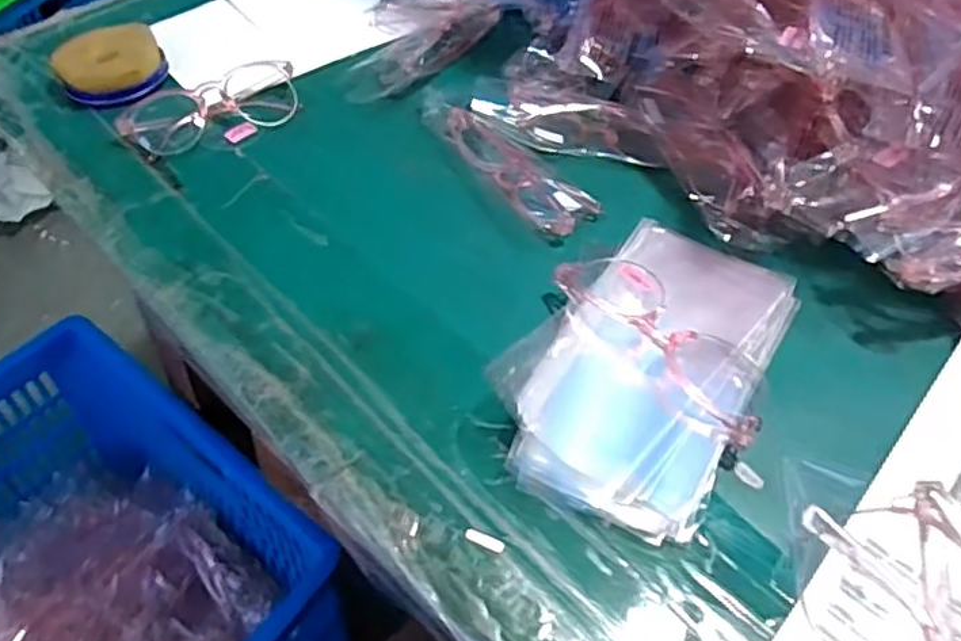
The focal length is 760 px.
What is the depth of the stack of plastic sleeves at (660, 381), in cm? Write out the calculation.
Endpoints: (691, 239), (572, 506)
Physical span ≈ 14.4 cm
Apparent span = √((691 - 572)² + (506 - 239)²) = 292 px
Distance = focal length · physical span / apparent span = 760 · 14.4 / 292 = 37.5 cm
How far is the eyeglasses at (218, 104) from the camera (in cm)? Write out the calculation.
Endpoints: (118, 134), (293, 79)
Physical span ≈ 12.6 cm
Apparent span = √((293 - 118)² + (134 - 79)²) = 183 px
Distance = focal length · physical span / apparent span = 760 · 12.6 / 183 = 52.3 cm
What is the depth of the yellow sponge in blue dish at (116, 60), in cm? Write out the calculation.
Endpoints: (63, 87), (160, 47)
Physical span ≈ 7.7 cm
Apparent span = √((160 - 63)² + (87 - 47)²) = 105 px
Distance = focal length · physical span / apparent span = 760 · 7.7 / 105 = 55.7 cm
